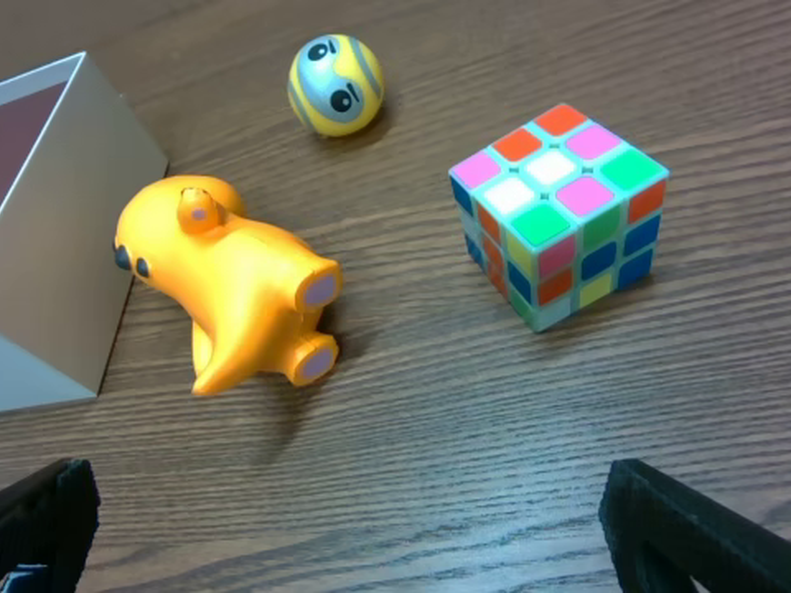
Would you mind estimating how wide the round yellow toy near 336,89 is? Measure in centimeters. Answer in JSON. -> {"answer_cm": 5.5}
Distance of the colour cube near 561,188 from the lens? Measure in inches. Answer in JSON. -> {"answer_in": 7.5}
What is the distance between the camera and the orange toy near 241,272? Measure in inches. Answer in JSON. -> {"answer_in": 8.4}
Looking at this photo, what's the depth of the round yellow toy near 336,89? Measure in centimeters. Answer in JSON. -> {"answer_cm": 30.0}
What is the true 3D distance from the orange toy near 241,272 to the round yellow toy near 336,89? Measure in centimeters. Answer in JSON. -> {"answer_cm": 14.2}
